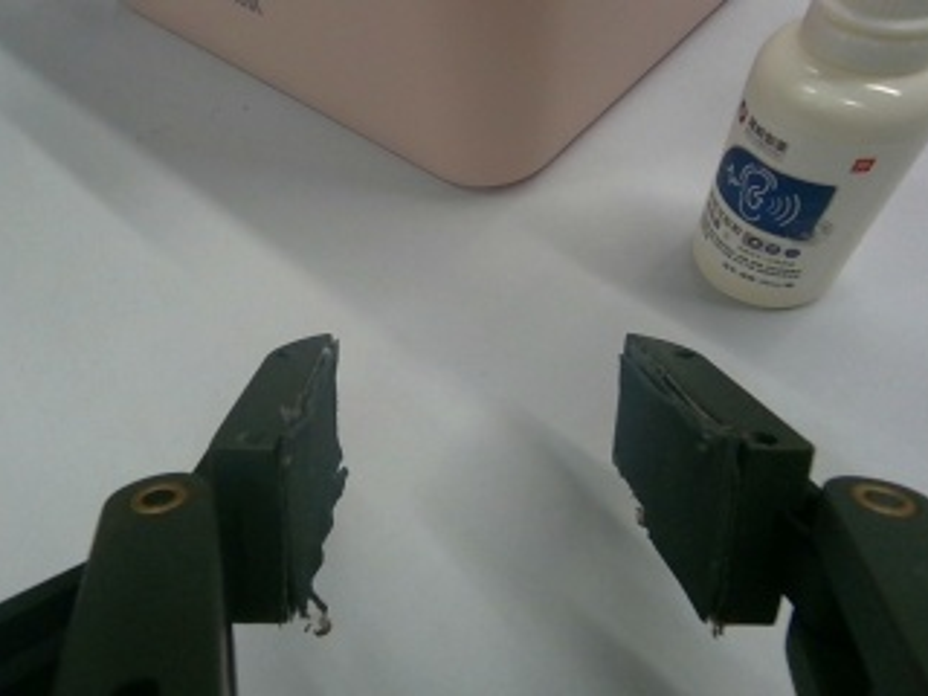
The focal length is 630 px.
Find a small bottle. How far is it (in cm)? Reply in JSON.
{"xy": [854, 73], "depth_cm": 9.5}
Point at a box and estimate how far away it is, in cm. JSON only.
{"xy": [471, 79], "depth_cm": 13.6}
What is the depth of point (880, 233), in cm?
14.5
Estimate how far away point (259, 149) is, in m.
0.188
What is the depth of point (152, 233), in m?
0.174
